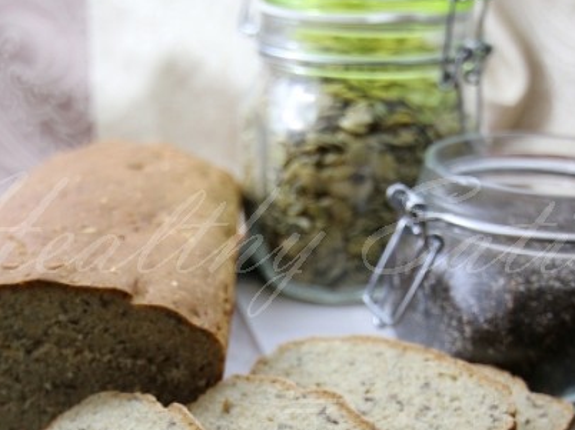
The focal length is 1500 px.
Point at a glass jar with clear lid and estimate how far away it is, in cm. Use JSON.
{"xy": [349, 107], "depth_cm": 65.0}
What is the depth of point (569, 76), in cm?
76.7
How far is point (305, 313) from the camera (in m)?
0.679
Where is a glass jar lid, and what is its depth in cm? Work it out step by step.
Pixel: (369, 12)
Edges: (243, 6), (481, 17)
Apparent size = sqrt((481 - 243)^2 + (17 - 6)^2) = 238 px
Real size: about 10.3 cm
Distance = focal length * real size / apparent size = 1500 * 10.3 / 238 = 64.9 cm
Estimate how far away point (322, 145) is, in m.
0.649
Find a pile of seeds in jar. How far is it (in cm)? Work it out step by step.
Pixel: (343, 176)
Edges: (272, 276), (432, 67)
Apparent size = sqrt((432 - 272)^2 + (276 - 67)^2) = 263 px
Real size: about 11.5 cm
Distance = focal length * real size / apparent size = 1500 * 11.5 / 263 = 65.6 cm
